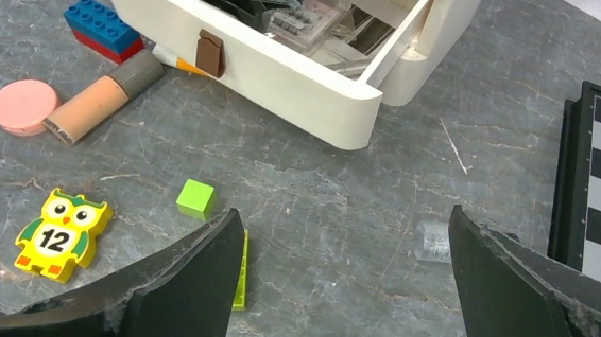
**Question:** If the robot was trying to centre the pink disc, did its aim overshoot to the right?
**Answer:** yes

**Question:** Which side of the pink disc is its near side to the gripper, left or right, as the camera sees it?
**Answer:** right

